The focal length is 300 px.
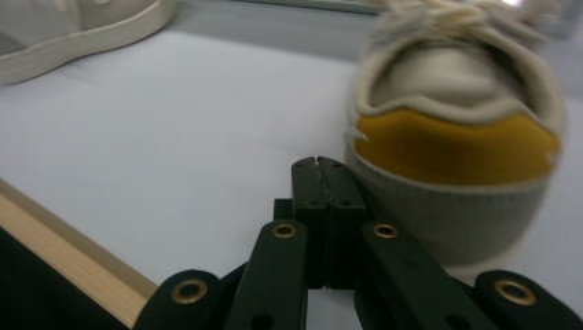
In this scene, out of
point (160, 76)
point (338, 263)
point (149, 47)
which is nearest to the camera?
point (338, 263)

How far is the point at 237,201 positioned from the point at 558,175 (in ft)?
0.473

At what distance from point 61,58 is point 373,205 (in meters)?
0.283

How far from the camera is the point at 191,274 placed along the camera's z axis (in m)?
0.060

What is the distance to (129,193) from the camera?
0.514 feet

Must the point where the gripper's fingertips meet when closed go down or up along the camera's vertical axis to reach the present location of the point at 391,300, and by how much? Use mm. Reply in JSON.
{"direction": "down", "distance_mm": 18}

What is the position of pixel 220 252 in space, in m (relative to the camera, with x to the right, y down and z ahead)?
(-0.031, 0.038, 0.130)

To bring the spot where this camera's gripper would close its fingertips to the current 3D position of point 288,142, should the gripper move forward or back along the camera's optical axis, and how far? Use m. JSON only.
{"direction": "forward", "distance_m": 0.051}

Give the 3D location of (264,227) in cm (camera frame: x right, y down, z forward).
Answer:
(-0.6, 1.5, 7.3)

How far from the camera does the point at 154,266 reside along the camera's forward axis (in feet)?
0.426

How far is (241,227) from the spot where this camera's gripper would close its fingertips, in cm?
4.5

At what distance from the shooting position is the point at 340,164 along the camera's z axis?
101mm

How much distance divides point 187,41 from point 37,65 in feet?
0.393

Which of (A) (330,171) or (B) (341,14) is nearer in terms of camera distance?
(A) (330,171)

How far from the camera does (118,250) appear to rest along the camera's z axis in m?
0.137

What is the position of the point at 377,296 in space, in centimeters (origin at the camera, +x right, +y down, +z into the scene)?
(1.8, 2.8, 6.3)

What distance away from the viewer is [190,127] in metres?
0.182

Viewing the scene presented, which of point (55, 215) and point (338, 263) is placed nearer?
point (338, 263)

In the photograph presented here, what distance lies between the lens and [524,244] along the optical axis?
0.369 ft

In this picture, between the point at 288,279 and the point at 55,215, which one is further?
the point at 55,215

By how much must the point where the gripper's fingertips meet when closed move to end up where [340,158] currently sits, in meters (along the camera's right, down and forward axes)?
(0.016, -0.009, 0.037)

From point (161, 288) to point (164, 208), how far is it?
0.325ft

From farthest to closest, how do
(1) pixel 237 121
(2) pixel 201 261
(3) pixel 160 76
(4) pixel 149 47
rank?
(4) pixel 149 47 → (3) pixel 160 76 → (1) pixel 237 121 → (2) pixel 201 261

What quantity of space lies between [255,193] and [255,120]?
5.2 cm

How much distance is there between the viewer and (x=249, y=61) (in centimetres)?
21.8

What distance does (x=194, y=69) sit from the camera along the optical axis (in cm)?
22.1

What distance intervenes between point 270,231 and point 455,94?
61 mm
